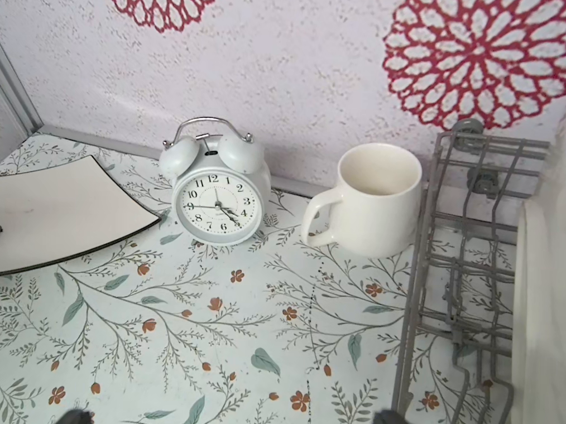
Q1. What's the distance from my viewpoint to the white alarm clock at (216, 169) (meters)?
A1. About 0.378 meters.

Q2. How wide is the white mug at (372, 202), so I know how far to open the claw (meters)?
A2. About 0.088 meters.

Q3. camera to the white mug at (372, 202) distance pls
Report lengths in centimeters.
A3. About 35.8 centimeters.

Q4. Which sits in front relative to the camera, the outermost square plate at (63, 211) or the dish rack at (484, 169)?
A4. The dish rack.

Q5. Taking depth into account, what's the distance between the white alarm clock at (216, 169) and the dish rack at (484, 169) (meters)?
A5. About 0.293 meters.

